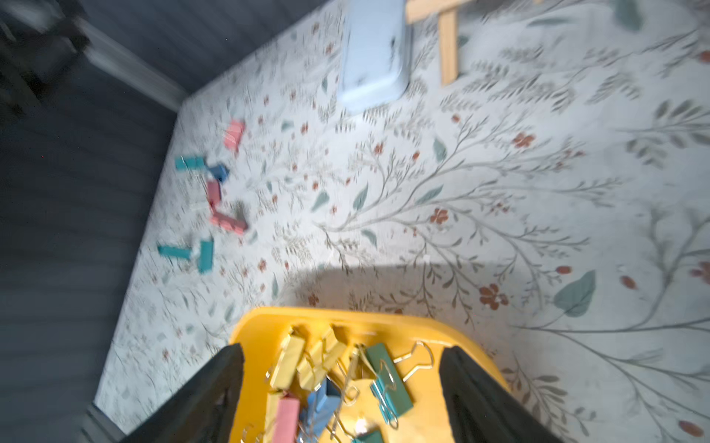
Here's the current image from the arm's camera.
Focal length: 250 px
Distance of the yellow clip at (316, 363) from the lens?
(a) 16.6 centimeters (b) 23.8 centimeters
b
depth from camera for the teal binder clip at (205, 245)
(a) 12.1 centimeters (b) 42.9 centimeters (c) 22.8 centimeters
b
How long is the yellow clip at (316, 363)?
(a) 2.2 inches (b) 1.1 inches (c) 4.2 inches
a
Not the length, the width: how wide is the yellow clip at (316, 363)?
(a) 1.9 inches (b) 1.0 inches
b
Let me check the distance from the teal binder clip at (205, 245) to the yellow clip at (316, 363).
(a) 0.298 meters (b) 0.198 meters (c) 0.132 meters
a
